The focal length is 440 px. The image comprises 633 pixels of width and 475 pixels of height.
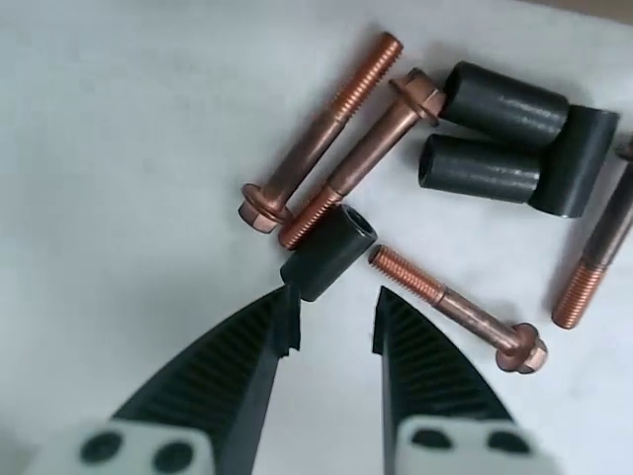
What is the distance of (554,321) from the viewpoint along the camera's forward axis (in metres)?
0.170

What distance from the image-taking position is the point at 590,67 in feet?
0.458

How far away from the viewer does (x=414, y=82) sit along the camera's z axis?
0.427 ft

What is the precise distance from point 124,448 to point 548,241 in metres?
0.149

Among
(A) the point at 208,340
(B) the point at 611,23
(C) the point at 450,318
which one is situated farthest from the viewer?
(C) the point at 450,318

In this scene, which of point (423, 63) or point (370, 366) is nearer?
point (423, 63)

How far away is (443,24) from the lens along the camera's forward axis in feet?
0.451

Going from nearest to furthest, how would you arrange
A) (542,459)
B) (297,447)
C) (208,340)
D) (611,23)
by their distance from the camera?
(542,459)
(208,340)
(611,23)
(297,447)

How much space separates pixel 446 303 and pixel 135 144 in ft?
0.407

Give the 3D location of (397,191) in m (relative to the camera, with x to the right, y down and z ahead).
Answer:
(0.026, -0.017, 0.159)

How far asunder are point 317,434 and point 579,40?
0.604ft

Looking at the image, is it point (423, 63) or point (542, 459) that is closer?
point (542, 459)

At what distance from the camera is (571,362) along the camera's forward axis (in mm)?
184

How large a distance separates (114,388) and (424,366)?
15.6 cm

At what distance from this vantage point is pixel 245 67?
0.144 meters

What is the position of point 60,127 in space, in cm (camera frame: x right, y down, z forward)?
(-9.0, -3.8, 15.3)

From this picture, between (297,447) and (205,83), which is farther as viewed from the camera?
(297,447)

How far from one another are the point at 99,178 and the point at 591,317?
0.193m

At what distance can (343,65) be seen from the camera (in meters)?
0.143

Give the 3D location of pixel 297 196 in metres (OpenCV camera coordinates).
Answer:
(-0.010, -0.015, 0.162)

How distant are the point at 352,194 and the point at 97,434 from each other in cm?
10.9

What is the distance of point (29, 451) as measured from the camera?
0.707 feet

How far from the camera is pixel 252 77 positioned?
0.145m
